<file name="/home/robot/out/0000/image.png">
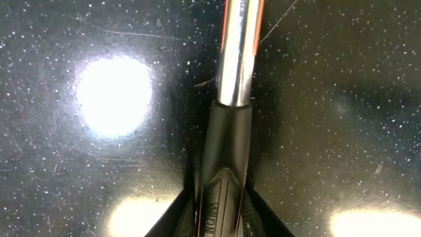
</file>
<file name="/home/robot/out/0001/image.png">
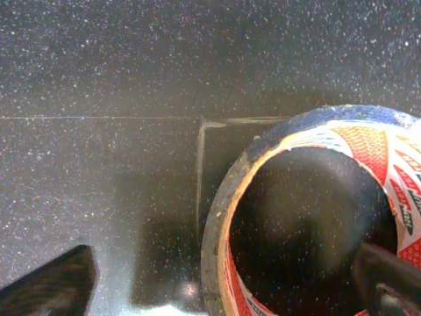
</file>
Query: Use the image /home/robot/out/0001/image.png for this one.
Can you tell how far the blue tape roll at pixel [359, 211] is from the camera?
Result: 12.6 cm.
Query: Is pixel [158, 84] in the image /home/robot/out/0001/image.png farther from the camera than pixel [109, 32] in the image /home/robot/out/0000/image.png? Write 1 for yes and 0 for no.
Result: 1
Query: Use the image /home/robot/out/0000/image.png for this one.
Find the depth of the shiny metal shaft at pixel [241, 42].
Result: 6.9 cm.
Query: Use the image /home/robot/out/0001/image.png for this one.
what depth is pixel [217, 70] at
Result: 14.1 cm.
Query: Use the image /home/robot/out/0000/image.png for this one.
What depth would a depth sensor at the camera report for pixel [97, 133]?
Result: 8.6 cm.
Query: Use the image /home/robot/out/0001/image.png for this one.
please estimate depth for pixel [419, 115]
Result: 12.8 cm.
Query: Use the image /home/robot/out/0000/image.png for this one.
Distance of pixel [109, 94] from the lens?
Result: 8.1 cm.
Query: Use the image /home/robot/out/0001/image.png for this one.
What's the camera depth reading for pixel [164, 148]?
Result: 13.9 cm.
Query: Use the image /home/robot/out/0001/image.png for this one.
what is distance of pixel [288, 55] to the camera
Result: 13.8 cm.
